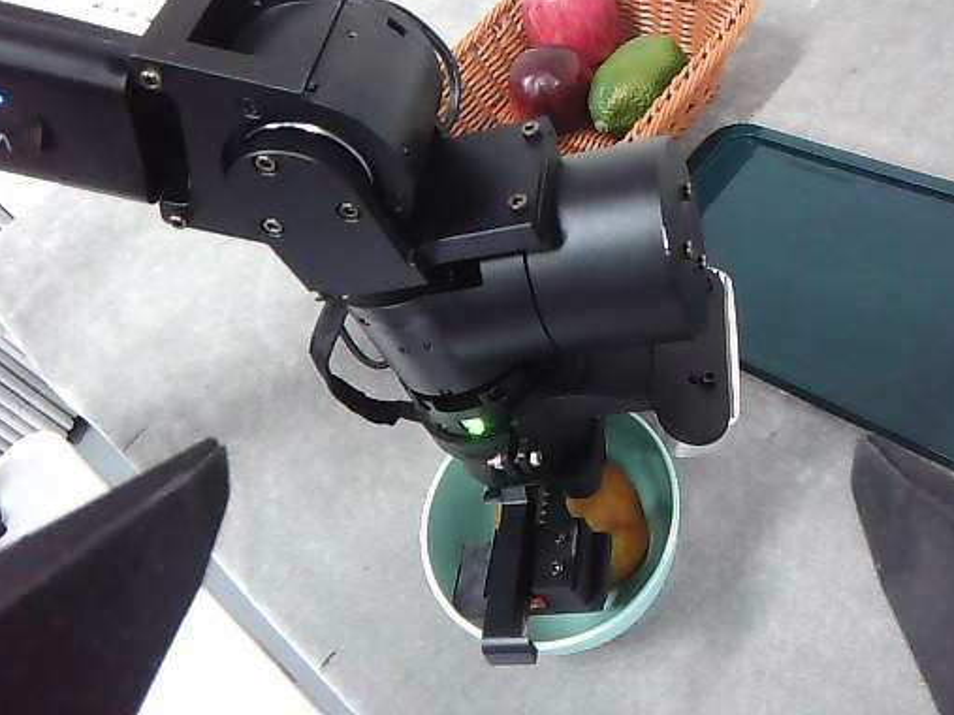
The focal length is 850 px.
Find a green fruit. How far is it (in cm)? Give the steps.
Position in the image: (627, 83)
Edges: (593, 123), (667, 35)
Span in pixels = sqrt((667 - 593)**2 + (123 - 35)**2) = 115 px
Physical span ~ 7.7 cm
Depth = focal length * physical span / span in pixels = 850 * 7.7 / 115 = 56.9 cm
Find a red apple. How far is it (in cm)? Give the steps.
Position in the image: (569, 8)
Edges: (528, 33), (614, 4)
Span in pixels = sqrt((614 - 528)**2 + (33 - 4)**2) = 91 px
Physical span ~ 6.4 cm
Depth = focal length * physical span / span in pixels = 850 * 6.4 / 91 = 59.8 cm
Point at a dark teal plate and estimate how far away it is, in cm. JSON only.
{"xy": [949, 315], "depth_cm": 44.3}
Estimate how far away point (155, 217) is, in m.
0.707
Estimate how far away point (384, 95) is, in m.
0.210
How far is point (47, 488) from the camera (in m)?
0.545
